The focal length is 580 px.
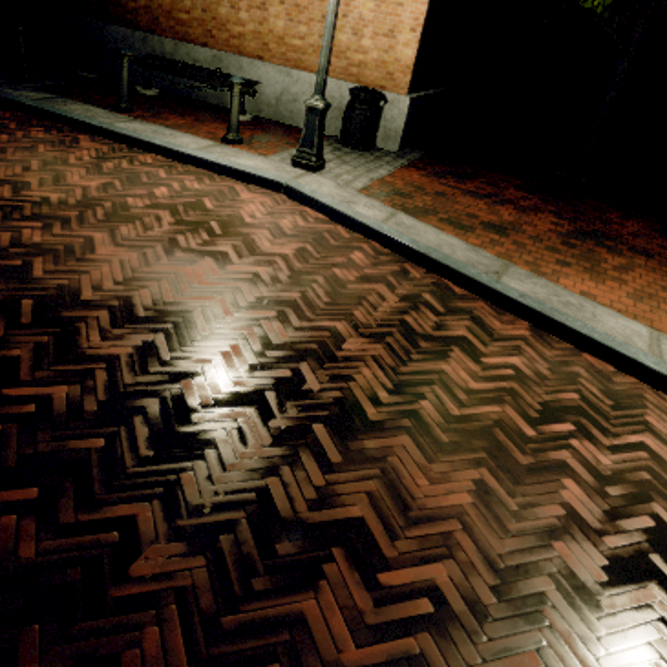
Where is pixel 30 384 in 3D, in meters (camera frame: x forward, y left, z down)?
(3.43, 1.84, 0.32)

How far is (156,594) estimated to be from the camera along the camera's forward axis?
2.38 m

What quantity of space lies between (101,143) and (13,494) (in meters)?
6.61

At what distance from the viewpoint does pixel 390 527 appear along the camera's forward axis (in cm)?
299

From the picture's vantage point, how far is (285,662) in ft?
7.33

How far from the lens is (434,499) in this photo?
3.24 m

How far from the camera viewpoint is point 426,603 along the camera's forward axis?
103 inches

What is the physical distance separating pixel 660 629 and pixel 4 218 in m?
5.91

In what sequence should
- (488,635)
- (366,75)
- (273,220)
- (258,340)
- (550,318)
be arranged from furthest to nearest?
(366,75) > (273,220) > (550,318) > (258,340) > (488,635)

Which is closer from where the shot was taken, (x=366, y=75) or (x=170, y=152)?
(x=170, y=152)

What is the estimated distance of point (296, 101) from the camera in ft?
35.0

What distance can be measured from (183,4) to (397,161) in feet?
16.3

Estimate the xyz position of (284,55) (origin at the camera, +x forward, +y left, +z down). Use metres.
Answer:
(10.56, 0.89, -4.72)

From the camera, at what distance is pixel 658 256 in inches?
307

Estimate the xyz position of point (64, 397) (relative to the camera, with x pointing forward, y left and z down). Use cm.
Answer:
(338, 161, 39)

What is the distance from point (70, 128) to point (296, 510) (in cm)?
763

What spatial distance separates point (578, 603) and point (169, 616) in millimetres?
1944

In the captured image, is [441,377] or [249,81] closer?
[441,377]

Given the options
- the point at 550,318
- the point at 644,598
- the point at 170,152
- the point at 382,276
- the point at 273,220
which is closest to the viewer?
the point at 644,598

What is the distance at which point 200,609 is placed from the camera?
7.74ft

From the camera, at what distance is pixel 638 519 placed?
11.2 feet

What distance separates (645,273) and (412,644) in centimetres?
607
